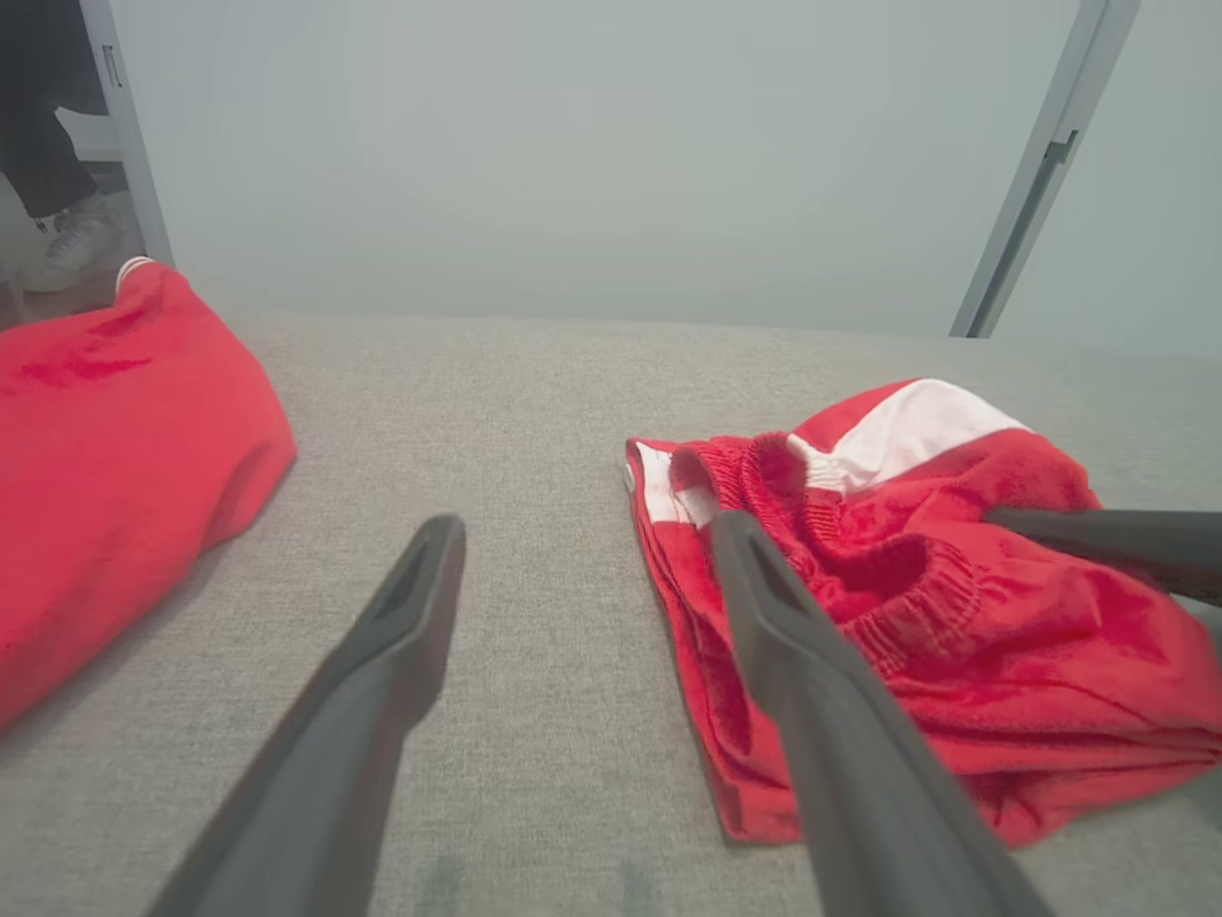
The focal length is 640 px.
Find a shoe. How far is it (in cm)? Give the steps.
Pixel: (87, 250)
Edges: (56, 215), (88, 279)
Apparent size = √((88 - 56)² + (279 - 215)²) = 72 px
Physical size ≈ 15.8 cm
Distance = focal length · physical size / apparent size = 640 · 15.8 / 72 = 140.4 cm
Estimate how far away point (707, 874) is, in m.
0.162
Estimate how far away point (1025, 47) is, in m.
0.645
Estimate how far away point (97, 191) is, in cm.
139.5
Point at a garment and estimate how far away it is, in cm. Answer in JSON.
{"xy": [1043, 660], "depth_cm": 16.8}
